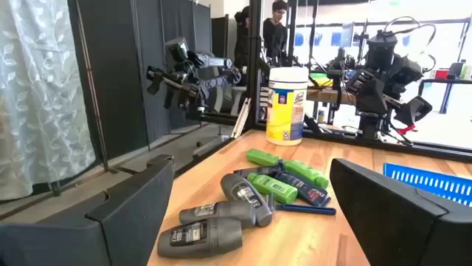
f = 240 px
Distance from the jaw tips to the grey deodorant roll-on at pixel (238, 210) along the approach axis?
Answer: Around 184 mm
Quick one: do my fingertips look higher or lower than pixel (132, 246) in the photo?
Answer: Higher
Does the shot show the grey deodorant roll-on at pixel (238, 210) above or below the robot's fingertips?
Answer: Below
